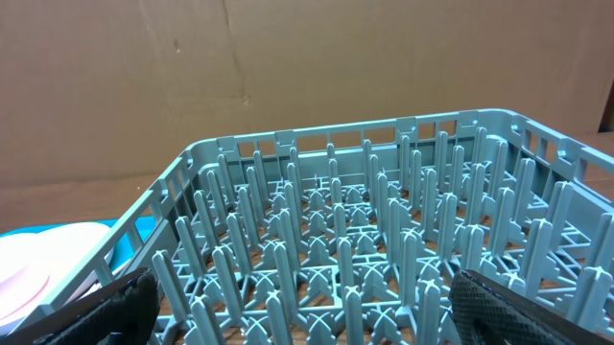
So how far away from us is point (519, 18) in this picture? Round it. I'd say 20 inches.
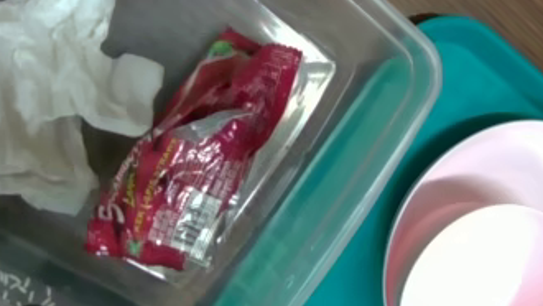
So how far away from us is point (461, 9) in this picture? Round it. I'd say 13 inches.
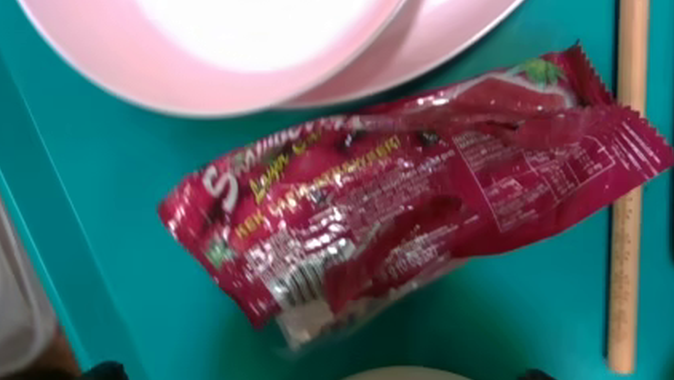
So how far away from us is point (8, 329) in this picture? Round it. I'd say 8 inches.
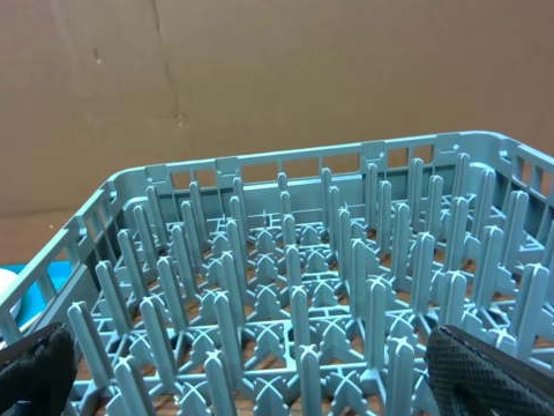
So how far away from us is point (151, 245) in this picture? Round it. I'd say 17 inches.
